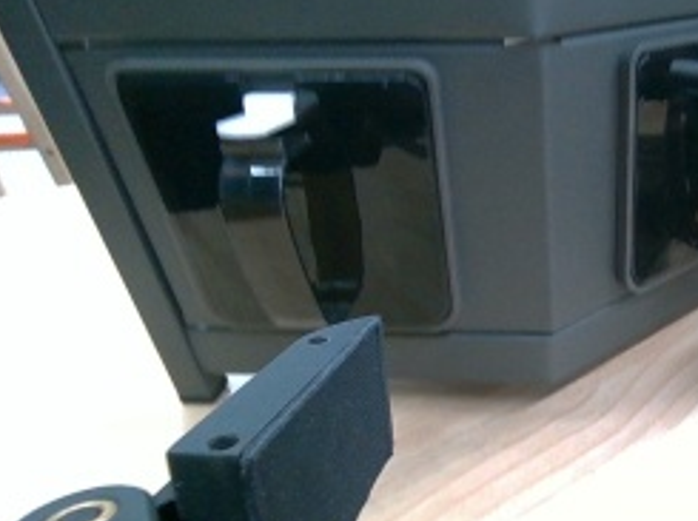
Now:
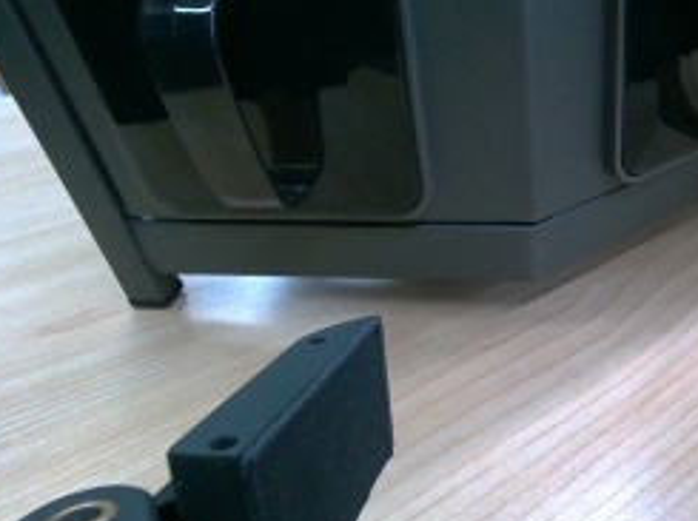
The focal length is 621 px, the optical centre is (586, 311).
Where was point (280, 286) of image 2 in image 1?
hidden
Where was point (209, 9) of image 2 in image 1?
[278, 174]
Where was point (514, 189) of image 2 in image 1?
[534, 303]
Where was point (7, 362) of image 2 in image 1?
[71, 459]
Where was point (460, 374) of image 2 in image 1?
[482, 470]
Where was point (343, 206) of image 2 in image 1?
hidden
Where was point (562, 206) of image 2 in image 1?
[577, 315]
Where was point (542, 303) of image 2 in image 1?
[558, 397]
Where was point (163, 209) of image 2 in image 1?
[219, 320]
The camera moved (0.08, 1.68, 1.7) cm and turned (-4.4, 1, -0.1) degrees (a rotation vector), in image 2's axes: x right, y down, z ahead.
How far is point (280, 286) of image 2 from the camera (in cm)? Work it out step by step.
Same point in image 1: hidden, so can't triangulate
Estimated depth ≈ 21.2 cm
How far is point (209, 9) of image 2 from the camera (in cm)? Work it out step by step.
Same point in image 1: (278, 174)
Lens distortion: small
Corrected for the turn = (278, 174) rotated by (4.4, -1, 0.1) degrees = (258, 121)
Parallax in y = 121 - 9 = 112 px
Pixels from centre = 121 - 311 = -190 px
Depth = (focal length · move down - pixels from centre · move ahead) / parallax = (621 · 1.68 - (-190) · 1.7) / 112 = (1043.28 - (-323)) / 112 = 1366.28 / 112 = 12.2 cm
